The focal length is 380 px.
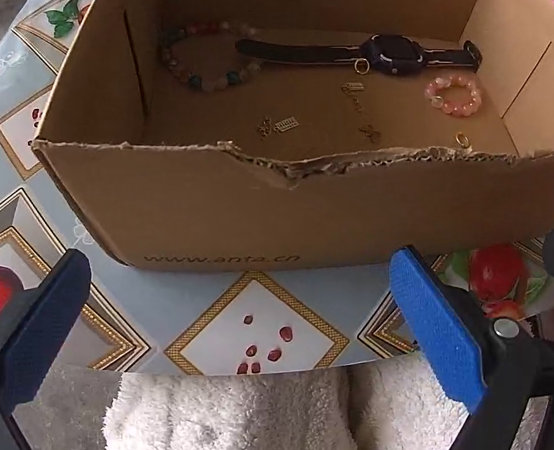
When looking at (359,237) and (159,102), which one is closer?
(359,237)

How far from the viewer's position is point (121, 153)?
9.4 cm

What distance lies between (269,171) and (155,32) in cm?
21.2

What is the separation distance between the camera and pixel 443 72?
290 millimetres

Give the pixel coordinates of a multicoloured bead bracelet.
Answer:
(208, 57)

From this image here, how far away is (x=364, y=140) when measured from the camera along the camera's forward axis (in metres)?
0.25

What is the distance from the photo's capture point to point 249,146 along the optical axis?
237 mm

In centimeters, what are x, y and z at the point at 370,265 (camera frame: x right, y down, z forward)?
(5.4, 2.4, 21.1)

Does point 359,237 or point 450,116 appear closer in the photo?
point 359,237

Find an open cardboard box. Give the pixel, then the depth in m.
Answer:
(361, 213), 0.141 m

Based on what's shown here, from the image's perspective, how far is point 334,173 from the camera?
111mm

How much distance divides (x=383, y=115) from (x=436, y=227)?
12.4cm

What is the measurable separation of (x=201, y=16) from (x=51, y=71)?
13.6 centimetres

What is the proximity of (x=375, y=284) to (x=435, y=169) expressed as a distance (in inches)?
4.18

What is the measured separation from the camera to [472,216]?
0.530 ft

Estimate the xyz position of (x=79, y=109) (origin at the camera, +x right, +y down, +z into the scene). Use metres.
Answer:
(-0.073, -0.041, 0.120)

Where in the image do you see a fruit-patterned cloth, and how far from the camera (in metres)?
(257, 335), 0.189 metres

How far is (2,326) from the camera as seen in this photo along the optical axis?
6.7cm

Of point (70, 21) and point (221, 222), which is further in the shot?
point (70, 21)

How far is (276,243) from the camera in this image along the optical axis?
164 millimetres
